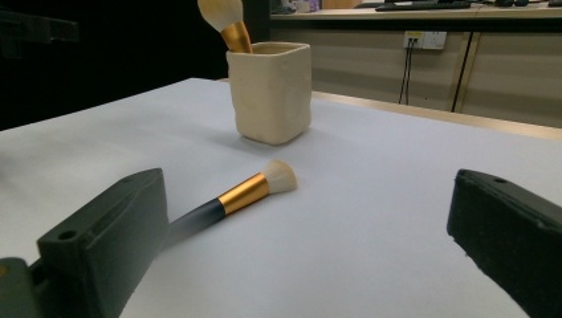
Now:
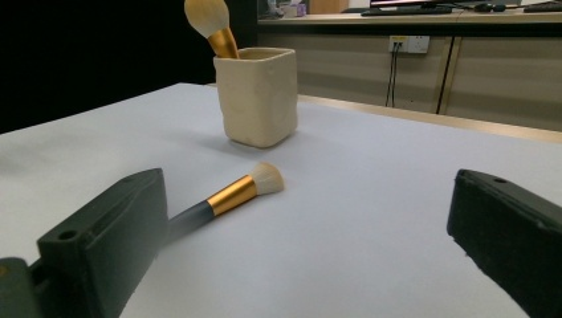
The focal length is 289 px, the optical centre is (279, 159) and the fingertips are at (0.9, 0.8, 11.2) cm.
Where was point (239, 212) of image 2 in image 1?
[250, 211]
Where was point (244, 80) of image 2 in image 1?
[257, 75]
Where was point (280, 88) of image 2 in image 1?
[294, 83]
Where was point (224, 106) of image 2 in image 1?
[236, 102]
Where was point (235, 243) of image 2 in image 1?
[245, 243]
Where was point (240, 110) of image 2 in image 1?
[253, 106]
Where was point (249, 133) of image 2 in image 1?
[262, 129]
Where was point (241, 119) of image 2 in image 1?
[254, 116]
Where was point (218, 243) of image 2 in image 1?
[226, 243]
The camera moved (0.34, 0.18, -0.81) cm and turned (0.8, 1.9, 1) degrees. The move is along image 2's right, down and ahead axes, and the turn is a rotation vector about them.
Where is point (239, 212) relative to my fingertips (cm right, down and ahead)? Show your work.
Same point in image 1: (250, 211)
Lens distortion: small
With the camera's turn undone = (250, 211) rotated by (-0.8, -1.9, -1) degrees = (241, 216)
Shift in y = 216 − 212 = 4 px, too small to triangulate
Depth ≈ 26.1 cm
Right of the camera = (x − centre x) × depth / focal length = (239 − 279) × 26.1 / 289 = -3.6 cm
Down from the camera = (y − centre y) × depth / focal length = (212 − 159) × 26.1 / 289 = 4.8 cm
From the fingertips = (right, down, depth) − fingertips = (-3.6, 4.8, 26.1) − (0.9, 0.8, 11.2) = (-4.5, 4.0, 14.9) cm
Between the fingers? no
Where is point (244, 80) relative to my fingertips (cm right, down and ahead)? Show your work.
Same point in image 1: (257, 75)
Lens distortion: small
With the camera's turn undone = (257, 75) rotated by (-0.8, -1.9, -1) degrees = (246, 80)
Shift in x = 246 − 244 = 2 px, too small to triangulate
Depth ≈ 31.8 cm
Right of the camera = (x − centre x) × depth / focal length = (244 − 279) × 31.8 / 289 = -3.9 cm
Down from the camera = (y − centre y) × depth / focal length = (80 − 159) × 31.8 / 289 = -8.7 cm
From the fingertips = (right, down, depth) − fingertips = (-3.9, -8.7, 31.8) − (0.9, 0.8, 11.2) = (-4.8, -9.5, 20.6) cm
Between the fingers? no
